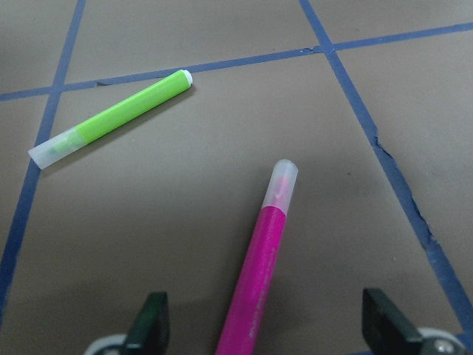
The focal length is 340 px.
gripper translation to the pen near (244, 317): left: 0.3 in; down: 0.4 in; forward: 0.1 in
